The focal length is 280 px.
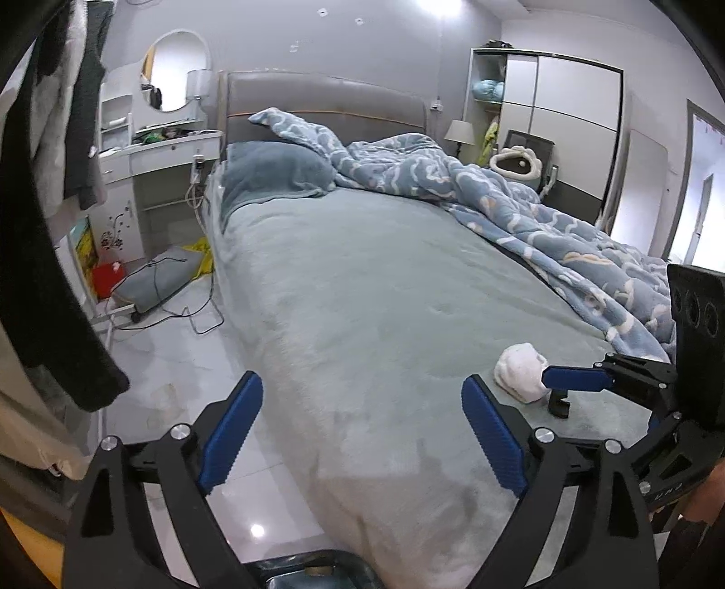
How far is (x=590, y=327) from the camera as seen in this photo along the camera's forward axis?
0.360 meters

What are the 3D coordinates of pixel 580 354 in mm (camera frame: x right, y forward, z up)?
(326, 311, -79)

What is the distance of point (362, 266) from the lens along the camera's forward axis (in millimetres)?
458

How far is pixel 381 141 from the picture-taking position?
1.510 metres

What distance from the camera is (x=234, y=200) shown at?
0.779m

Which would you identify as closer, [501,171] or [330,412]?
[330,412]

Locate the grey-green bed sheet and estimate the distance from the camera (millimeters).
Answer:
(385, 290), 402 millimeters

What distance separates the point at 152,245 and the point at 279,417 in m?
1.493

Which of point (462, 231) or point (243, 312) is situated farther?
point (462, 231)

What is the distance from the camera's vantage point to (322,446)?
256 mm

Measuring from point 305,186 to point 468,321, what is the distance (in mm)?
720

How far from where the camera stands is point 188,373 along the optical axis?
726mm

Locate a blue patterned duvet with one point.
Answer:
[520,212]

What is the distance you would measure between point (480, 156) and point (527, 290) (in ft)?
7.935

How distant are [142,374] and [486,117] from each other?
322.5cm

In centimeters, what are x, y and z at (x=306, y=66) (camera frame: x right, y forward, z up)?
(-33.8, 127.1, 147.6)

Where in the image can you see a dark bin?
(313, 572)

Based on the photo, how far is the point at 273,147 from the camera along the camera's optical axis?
0.878 meters

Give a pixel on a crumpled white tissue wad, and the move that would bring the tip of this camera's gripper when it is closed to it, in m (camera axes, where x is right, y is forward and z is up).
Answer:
(520,377), offset (0.159, 0.105, -0.041)

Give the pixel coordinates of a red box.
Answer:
(106, 279)

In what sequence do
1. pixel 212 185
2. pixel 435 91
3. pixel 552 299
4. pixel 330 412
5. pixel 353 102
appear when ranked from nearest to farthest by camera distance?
pixel 330 412
pixel 552 299
pixel 212 185
pixel 353 102
pixel 435 91

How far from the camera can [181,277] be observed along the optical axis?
41.79 inches
